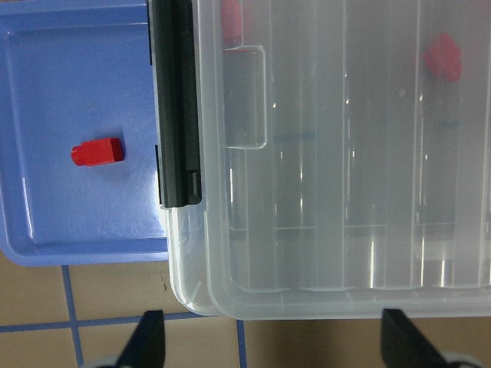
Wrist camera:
- end effector tip to the red block near (106, 149) distance: 36 cm
